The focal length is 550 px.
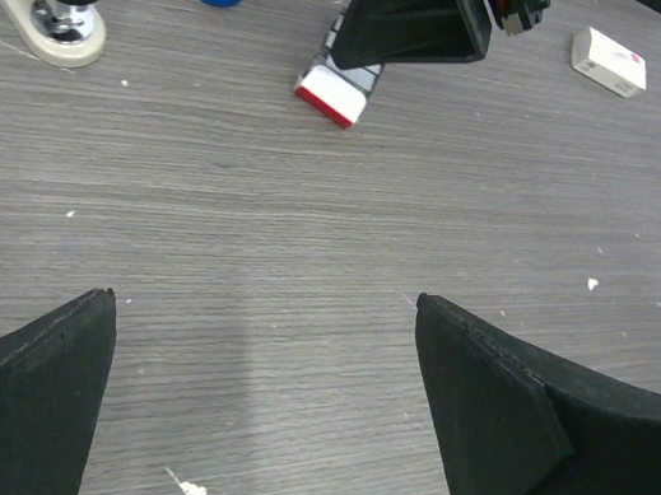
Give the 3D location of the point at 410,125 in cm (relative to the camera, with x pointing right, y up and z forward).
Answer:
(4.7, 7.3, 33.3)

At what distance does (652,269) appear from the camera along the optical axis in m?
0.398

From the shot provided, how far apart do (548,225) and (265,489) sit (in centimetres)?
24.0

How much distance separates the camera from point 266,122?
0.286m

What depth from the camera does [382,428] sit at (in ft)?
0.874

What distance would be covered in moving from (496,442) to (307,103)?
9.26 inches

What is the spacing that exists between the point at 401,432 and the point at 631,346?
0.182 m

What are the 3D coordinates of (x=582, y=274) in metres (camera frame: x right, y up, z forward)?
(0.158, -0.017, 0.364)

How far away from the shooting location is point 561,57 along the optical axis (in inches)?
16.77

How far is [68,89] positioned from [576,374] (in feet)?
0.777

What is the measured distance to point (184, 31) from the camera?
27.9cm

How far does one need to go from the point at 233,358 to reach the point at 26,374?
0.154 m

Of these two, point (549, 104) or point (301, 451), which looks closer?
point (301, 451)

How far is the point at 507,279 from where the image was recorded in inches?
13.08

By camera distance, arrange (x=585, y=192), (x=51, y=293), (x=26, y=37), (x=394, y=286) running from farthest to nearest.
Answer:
(x=585, y=192)
(x=394, y=286)
(x=26, y=37)
(x=51, y=293)

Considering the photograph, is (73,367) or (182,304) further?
(182,304)

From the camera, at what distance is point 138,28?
266 mm

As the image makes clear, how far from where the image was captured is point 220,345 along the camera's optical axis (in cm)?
24.1

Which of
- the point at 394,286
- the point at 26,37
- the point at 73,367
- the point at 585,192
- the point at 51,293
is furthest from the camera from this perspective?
the point at 585,192

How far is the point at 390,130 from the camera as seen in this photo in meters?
0.325

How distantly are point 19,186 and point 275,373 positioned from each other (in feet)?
0.452

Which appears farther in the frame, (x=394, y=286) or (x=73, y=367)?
(x=394, y=286)

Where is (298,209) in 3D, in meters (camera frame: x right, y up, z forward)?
(-0.017, 0.019, 0.280)
